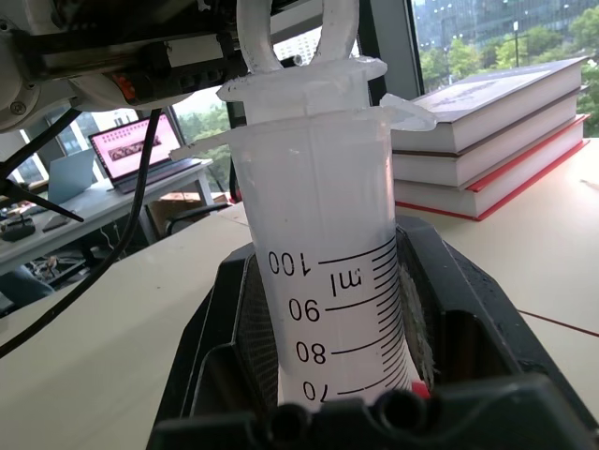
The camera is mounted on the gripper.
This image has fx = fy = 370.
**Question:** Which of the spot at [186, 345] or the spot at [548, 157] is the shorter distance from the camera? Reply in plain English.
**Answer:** Checking the spot at [186, 345] against the spot at [548, 157], the one with less depth is the spot at [186, 345].

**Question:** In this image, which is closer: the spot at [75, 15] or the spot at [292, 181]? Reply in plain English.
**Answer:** Between the spot at [75, 15] and the spot at [292, 181], the lens is nearest to the spot at [292, 181].

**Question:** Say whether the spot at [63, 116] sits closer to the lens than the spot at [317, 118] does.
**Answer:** No.

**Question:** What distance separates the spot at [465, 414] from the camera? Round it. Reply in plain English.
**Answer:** The distance from the camera to the spot at [465, 414] comes out to 2 in.

